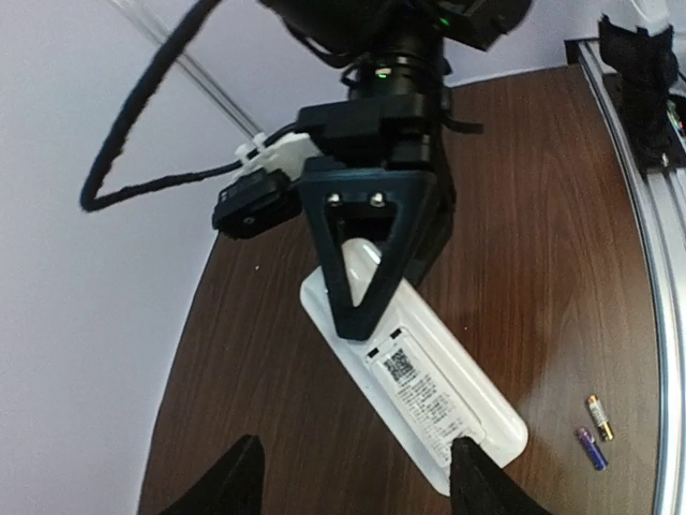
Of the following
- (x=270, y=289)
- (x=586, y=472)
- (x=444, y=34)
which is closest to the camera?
(x=444, y=34)

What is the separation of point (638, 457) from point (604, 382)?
78mm

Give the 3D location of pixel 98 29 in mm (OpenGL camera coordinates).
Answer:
(-499, 468, -479)

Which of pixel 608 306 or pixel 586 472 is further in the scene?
pixel 608 306

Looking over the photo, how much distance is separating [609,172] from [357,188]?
36.1cm

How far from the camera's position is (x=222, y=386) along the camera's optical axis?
494 millimetres

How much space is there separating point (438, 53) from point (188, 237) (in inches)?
24.07

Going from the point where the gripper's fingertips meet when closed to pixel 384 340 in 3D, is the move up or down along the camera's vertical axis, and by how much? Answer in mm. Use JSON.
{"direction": "up", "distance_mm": 21}

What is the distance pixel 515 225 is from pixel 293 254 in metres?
0.323

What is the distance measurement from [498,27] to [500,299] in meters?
0.261

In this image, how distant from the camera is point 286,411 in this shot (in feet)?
1.373

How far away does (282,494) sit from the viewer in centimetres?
36.4

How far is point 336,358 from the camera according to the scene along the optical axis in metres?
0.420

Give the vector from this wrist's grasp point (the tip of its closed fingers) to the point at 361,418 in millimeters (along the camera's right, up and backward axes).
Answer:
(9, -110, -274)

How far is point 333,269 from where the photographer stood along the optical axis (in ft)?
0.546

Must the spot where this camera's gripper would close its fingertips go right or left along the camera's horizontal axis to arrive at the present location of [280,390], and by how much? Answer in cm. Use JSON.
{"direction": "left", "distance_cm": 9.4}

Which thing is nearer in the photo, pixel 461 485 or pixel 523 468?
pixel 461 485

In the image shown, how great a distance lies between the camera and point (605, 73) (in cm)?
39.3

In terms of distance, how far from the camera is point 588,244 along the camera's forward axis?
324mm

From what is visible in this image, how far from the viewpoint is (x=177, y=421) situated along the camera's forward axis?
0.512 meters

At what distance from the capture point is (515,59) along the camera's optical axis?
0.510 m

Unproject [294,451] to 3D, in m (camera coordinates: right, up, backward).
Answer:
(-0.069, -0.216, -0.386)

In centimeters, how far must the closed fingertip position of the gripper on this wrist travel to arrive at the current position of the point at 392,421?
6.4

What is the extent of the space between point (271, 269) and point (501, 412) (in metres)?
0.468

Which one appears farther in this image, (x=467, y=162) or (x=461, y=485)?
(x=467, y=162)

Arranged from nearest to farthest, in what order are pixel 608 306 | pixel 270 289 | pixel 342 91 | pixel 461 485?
pixel 461 485 < pixel 608 306 < pixel 270 289 < pixel 342 91

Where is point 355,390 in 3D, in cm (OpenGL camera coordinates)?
(0.3, -13.6, -38.8)
